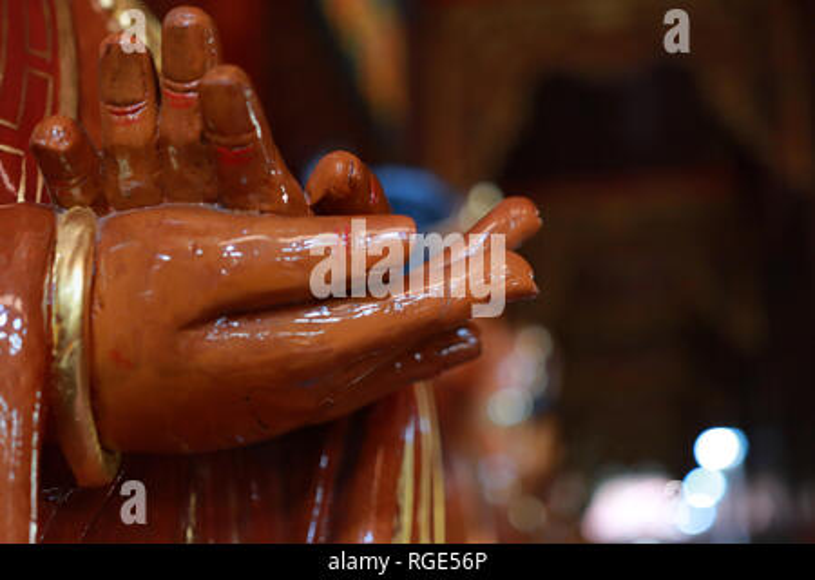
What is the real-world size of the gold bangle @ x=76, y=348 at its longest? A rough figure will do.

Around 7 cm, longest side.

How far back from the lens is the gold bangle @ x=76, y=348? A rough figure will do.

Roughly 36 cm.

